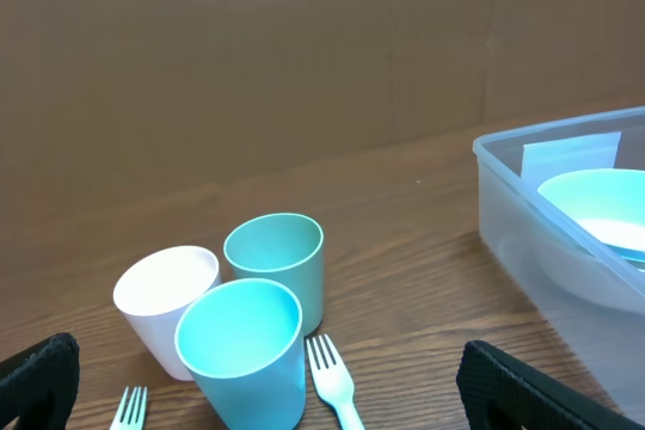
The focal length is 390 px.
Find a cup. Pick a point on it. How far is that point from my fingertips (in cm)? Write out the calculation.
Where the fingertips would meet: at (268, 353), depth ≈ 9.5 cm
Cup: at (164, 282), depth ≈ 30.2 cm
Forward = object depth − fingertip depth = 30.2 − 9.5 = 20.7 cm
Right of the fingertips ≈ -8.3 cm
Down from the fingertips ≈ 1.8 cm
Straight-line distance = √(forward² + right² + down²) = √(20.7² + (-8.3)² + 1.8²) = 22.4 cm
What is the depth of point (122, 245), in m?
0.503
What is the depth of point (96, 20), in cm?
48.8
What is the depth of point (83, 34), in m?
0.494
